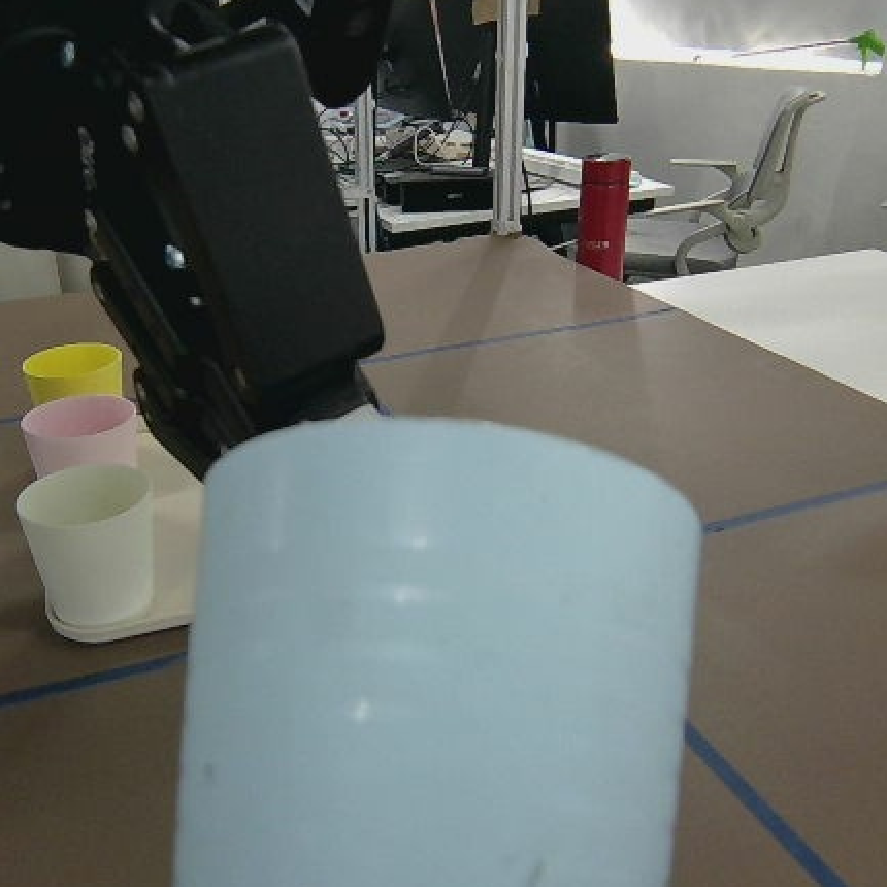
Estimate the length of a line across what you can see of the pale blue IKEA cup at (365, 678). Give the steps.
True size ≈ 7.7 cm
Edge pixels: (191, 668), (685, 699)
Apparent size = √((685 − 191)² + (699 − 668)²) = 495 px
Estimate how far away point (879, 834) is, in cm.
41.6
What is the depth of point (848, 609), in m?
0.56
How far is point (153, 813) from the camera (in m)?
0.45
